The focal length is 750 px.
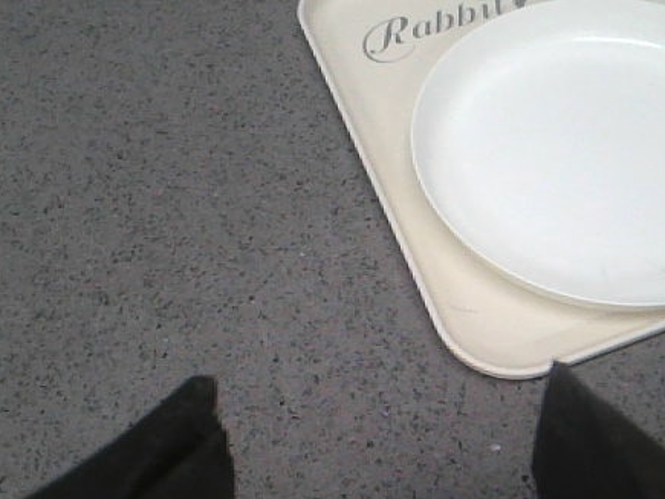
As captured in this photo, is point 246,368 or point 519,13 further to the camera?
point 519,13

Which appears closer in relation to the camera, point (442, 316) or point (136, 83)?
point (442, 316)

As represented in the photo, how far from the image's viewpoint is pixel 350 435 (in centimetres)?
29.4

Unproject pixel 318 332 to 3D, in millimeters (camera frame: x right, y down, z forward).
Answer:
(-6, 36, 321)

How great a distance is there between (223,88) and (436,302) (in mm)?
174

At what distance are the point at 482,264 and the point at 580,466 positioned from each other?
0.234m

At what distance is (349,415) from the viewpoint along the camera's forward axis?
0.299 m

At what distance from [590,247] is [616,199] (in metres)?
0.030

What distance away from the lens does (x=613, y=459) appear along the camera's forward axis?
8.9 centimetres

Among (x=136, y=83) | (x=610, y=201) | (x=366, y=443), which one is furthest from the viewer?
(x=136, y=83)

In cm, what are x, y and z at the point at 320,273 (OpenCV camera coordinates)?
(-0.5, 1.1, 33.7)

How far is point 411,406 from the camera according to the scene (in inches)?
11.70

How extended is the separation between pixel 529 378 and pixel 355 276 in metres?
0.088

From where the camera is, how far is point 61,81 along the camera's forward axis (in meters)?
0.426

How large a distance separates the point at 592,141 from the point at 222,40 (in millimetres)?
211

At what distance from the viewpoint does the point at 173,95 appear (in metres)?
0.411

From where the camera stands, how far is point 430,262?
1.089ft

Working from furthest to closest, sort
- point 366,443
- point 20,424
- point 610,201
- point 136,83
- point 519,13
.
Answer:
point 136,83 → point 519,13 → point 610,201 → point 20,424 → point 366,443

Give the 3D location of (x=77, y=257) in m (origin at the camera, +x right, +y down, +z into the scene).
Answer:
(-0.117, 0.004, 0.358)

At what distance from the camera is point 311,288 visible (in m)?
0.333

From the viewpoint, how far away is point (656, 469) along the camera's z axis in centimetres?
8.4

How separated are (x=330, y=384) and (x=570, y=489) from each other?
0.209 metres

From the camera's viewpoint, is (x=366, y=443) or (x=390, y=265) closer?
(x=366, y=443)
